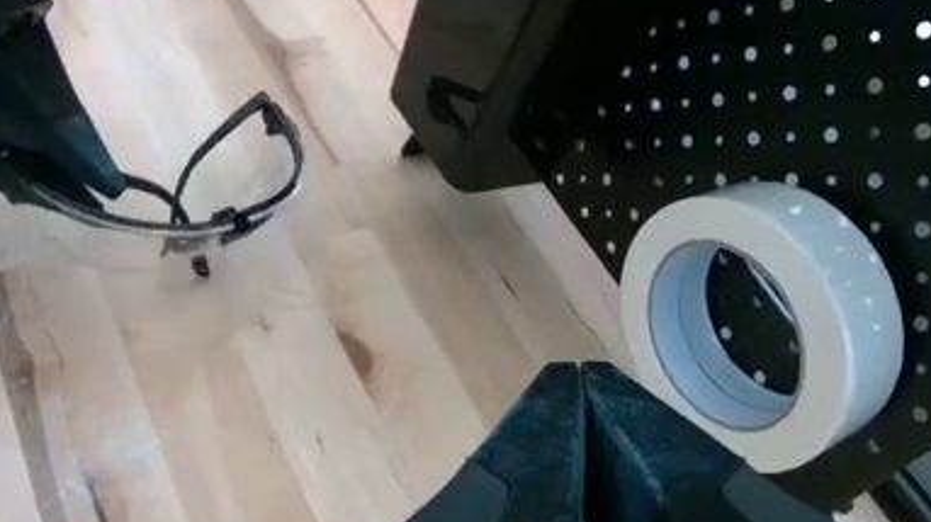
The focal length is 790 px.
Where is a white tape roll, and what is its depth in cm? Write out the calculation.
Pixel: (762, 222)
Edges: (645, 225), (884, 405)
Span in pixels = √((884 - 645)² + (405 - 225)²) = 299 px
Actual span ≈ 11.6 cm
Distance = focal length × actual span / span in pixels = 790 × 11.6 / 299 = 30.6 cm
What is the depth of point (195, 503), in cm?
29.2
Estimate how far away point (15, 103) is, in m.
0.28
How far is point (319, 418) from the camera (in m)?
0.33
